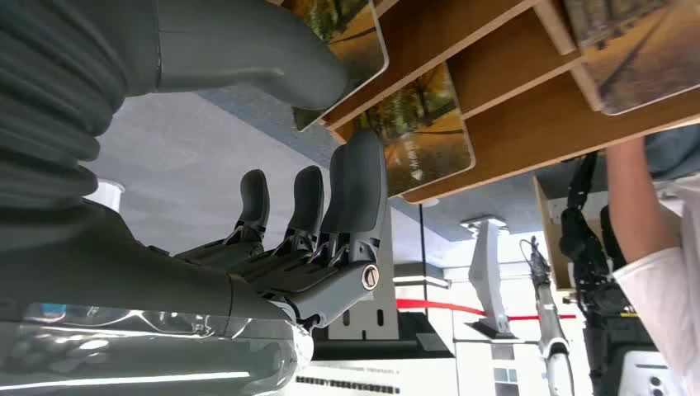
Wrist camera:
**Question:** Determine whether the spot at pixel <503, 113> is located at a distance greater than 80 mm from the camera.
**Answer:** yes

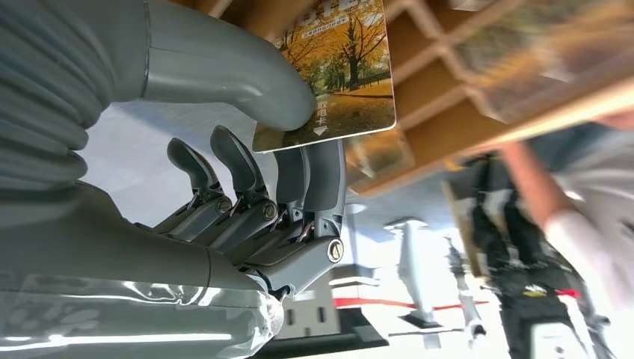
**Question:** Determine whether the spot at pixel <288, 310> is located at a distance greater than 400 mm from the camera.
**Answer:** yes

